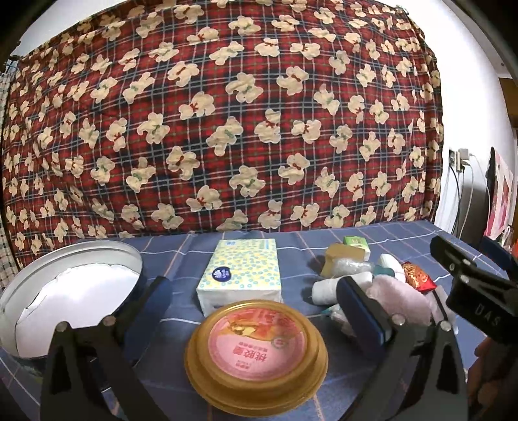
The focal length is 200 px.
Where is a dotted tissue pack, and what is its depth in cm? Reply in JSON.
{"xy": [241, 272], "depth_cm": 22.5}
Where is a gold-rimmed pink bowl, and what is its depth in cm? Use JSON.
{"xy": [256, 350], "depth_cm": 12.5}
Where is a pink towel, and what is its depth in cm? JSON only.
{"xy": [401, 301], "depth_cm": 12.9}
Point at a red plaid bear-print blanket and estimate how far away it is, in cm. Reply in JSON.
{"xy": [227, 113], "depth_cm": 36.2}
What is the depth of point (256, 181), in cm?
42.9
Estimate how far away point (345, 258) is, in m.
0.231
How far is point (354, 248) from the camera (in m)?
0.307
